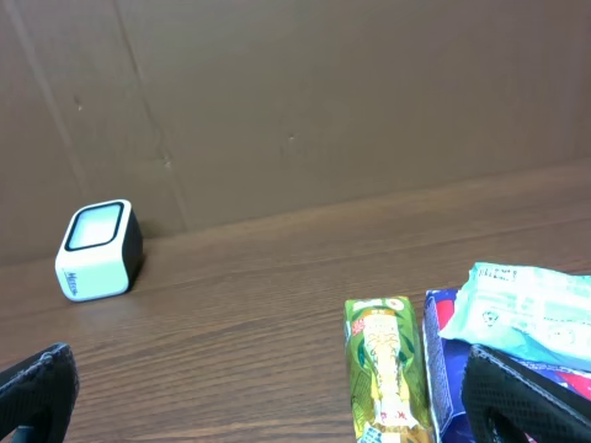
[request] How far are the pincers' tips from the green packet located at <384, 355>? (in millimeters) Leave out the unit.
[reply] 206
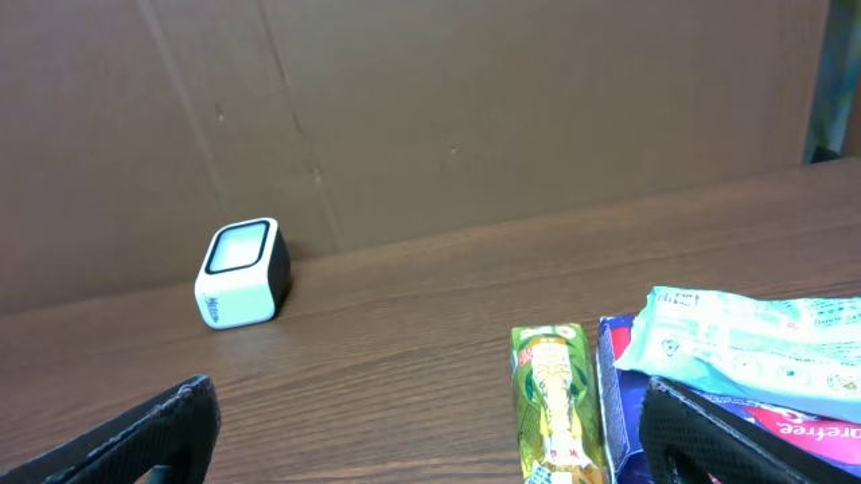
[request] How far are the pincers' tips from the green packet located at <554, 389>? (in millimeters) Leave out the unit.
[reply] 205
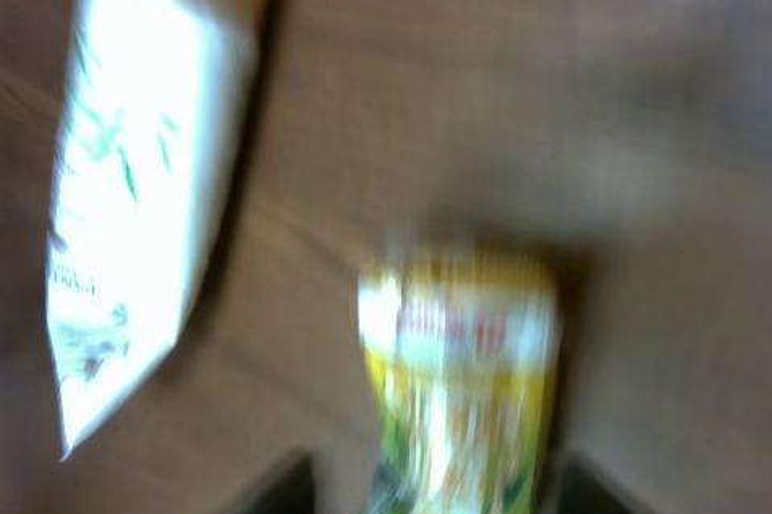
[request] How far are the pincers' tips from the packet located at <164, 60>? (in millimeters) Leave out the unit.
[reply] 152
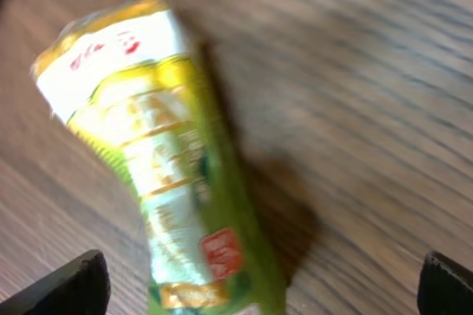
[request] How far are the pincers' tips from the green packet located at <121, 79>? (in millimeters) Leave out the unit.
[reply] 78
